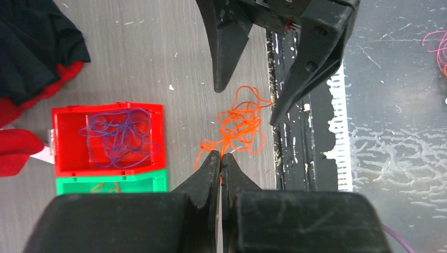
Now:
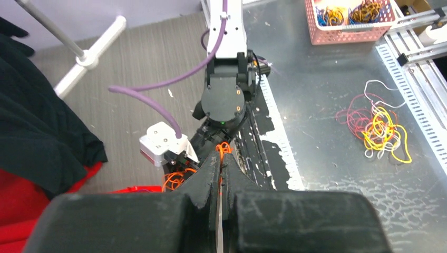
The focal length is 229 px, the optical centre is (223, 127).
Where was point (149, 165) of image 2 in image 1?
[147, 74]
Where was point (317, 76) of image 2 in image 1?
out of view
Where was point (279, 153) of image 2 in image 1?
[327, 81]
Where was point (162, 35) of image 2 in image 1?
out of view
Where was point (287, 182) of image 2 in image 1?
[329, 122]
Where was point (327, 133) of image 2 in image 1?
[401, 63]
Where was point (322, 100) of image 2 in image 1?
[412, 10]
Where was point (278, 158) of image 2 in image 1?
[324, 88]
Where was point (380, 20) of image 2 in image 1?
out of view
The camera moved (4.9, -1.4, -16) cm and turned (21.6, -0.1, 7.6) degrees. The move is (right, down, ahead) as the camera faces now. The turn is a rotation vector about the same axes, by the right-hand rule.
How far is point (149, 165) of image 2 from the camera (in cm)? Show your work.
Match in image 1: (147, 74)
Lens distortion: small
Without the rotation = (147, 74) rotated by (-21.6, 0.1, -7.6) degrees = (147, 172)
Parallax in y = 172 - 165 = 7 px, too small to triangulate
Estimated depth ~ 61.3 cm
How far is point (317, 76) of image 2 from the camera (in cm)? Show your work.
Match in image 1: out of view, so can't triangulate
Estimated depth ~ 65.2 cm
